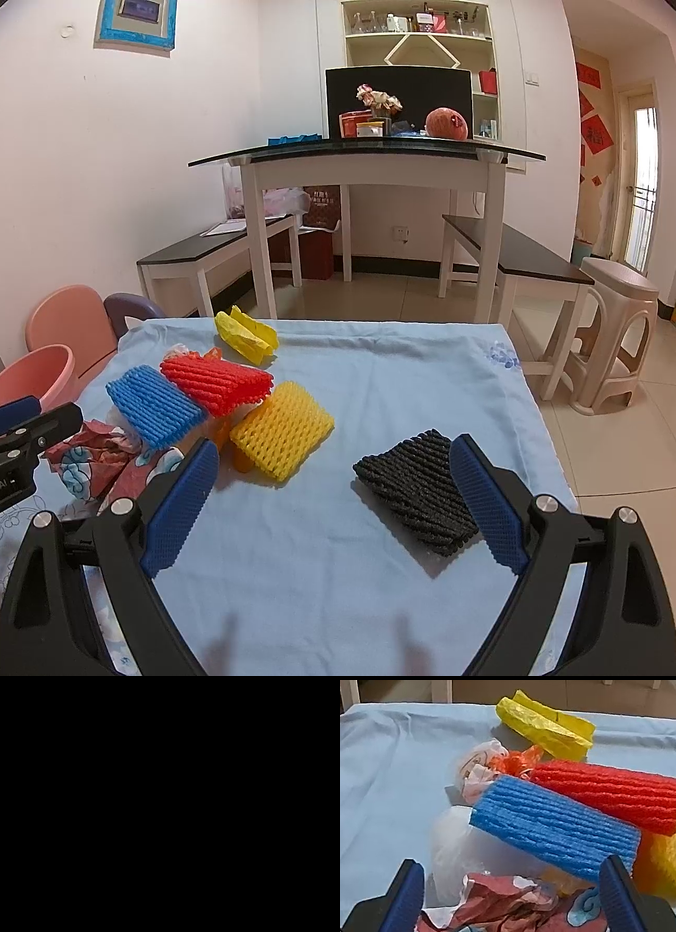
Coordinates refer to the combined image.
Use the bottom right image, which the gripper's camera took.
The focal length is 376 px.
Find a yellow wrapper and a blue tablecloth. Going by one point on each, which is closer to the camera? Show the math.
Yellow wrapper: at (547, 726), depth ≈ 34.3 cm
Blue tablecloth: at (376, 806), depth ≈ 28.4 cm
Comparison: 28.4 < 34.3
Answer: blue tablecloth
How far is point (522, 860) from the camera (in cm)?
18.8
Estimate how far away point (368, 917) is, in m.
0.084
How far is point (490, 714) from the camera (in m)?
0.383
